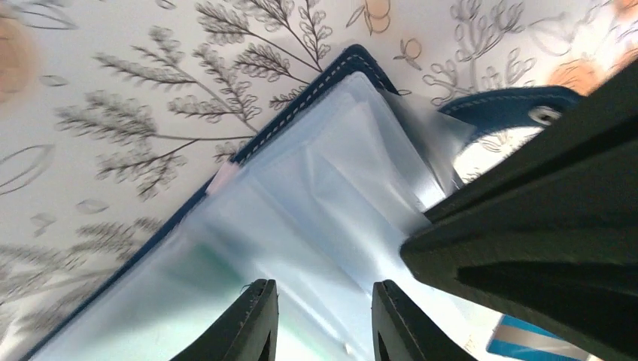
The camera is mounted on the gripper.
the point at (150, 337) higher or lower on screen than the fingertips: lower
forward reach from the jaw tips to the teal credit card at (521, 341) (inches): 2.0
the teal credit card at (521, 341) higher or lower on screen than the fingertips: lower
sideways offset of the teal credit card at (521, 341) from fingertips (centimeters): right 10.6
